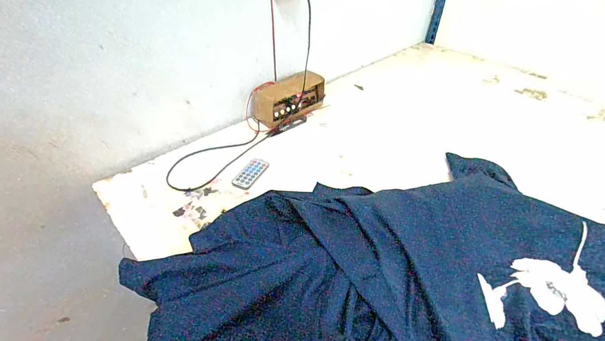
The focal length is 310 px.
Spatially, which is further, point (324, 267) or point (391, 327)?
point (324, 267)

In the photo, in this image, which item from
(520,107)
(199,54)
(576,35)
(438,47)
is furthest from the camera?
(576,35)

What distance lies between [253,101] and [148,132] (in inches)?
9.56

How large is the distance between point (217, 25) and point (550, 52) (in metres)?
1.609

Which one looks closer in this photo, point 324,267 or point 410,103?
point 324,267

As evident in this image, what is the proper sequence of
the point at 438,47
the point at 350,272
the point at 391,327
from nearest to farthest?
the point at 391,327, the point at 350,272, the point at 438,47

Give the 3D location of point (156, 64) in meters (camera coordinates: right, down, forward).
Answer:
(-0.273, -0.197, 0.578)

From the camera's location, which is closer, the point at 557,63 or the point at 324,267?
the point at 324,267

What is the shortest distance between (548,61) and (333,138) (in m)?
1.406

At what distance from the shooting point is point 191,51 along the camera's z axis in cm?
62.2

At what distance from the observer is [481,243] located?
39.4 cm

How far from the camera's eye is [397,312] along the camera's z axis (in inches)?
14.08

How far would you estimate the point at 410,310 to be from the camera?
0.358 metres

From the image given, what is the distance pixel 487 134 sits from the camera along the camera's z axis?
75.8cm

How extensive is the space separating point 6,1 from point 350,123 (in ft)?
2.027

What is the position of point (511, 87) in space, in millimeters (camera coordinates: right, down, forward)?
(618, -244, 915)

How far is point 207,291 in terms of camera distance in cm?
41.8

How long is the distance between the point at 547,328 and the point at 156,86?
2.239ft

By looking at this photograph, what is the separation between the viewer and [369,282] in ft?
1.246

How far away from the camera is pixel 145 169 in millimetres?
612

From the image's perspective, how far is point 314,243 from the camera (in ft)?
1.405

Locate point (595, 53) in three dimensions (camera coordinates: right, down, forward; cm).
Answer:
(131.1, -52.1, 138.6)

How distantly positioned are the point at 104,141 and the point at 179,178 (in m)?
0.142
